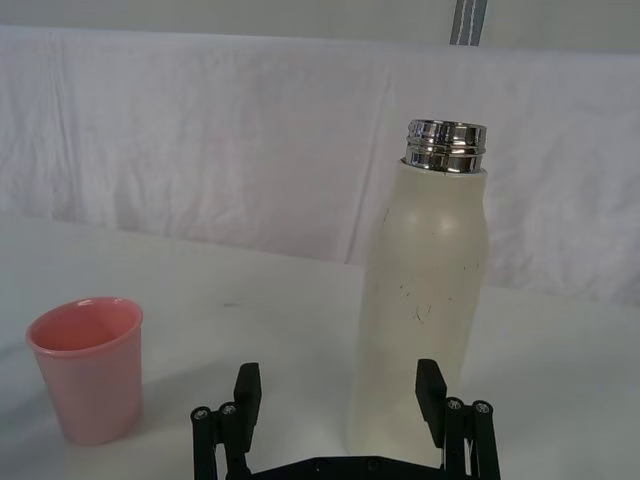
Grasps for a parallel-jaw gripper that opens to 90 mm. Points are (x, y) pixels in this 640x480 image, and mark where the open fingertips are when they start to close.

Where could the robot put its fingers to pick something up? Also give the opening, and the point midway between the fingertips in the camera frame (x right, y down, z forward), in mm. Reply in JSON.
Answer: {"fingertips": [[13, 378], [162, 338]], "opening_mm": 89, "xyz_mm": [-158, 76, 269]}

